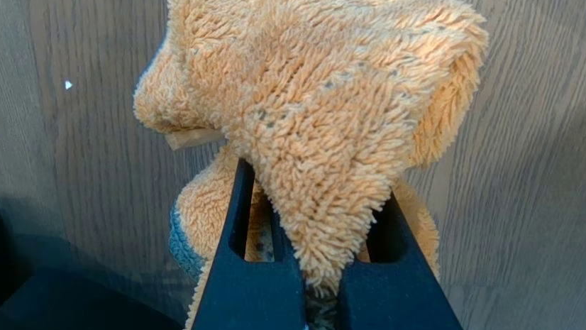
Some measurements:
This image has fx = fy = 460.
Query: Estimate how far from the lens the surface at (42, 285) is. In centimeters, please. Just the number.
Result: 46.7
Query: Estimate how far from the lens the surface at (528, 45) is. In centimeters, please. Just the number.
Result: 40.6
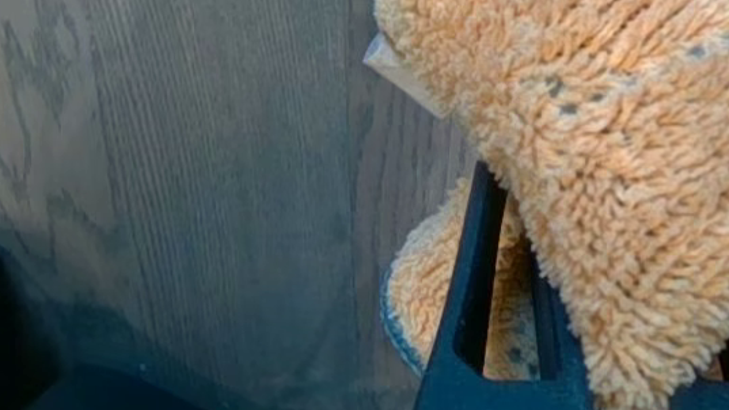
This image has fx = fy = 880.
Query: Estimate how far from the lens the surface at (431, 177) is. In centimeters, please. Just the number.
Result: 45.2
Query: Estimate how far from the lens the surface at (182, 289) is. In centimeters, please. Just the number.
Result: 51.5
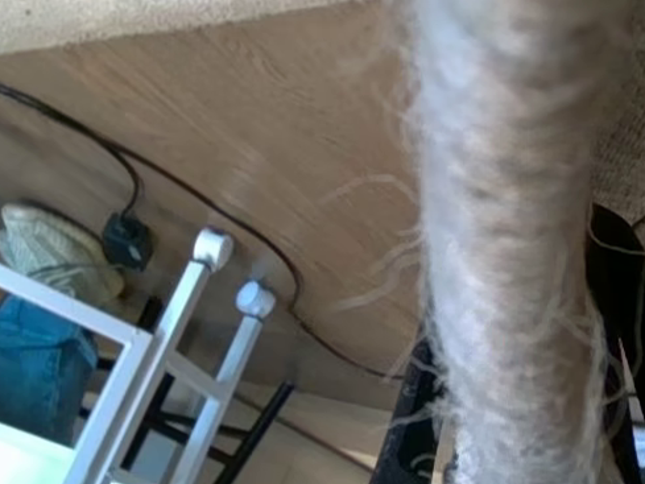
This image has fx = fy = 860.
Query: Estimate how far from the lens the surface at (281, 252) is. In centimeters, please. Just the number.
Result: 101.7
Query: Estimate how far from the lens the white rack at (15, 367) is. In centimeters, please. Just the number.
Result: 126.0
